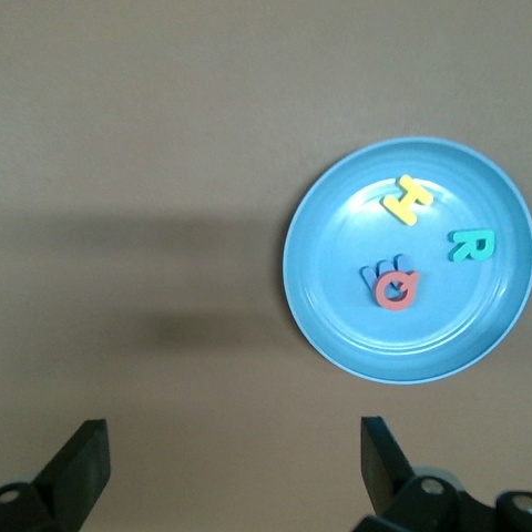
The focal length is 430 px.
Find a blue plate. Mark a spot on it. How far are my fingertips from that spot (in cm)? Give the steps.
Where the fingertips would meet: pixel (235, 423), depth ≈ 16.4 cm
Blue plate: pixel (410, 268), depth ≈ 35.6 cm
Ahead = object depth - fingertip depth = 35.6 - 16.4 = 19.2 cm
Right of the fingertips ≈ 13.3 cm
Down from the fingertips ≈ -5.9 cm
Distance = sqrt(ahead^2 + right^2 + down^2) = sqrt(19.2^2 + 13.3^2 + (-5.9)^2) = 24.1 cm
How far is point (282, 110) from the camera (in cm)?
34.2
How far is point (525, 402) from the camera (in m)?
0.381
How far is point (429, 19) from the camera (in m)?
0.328
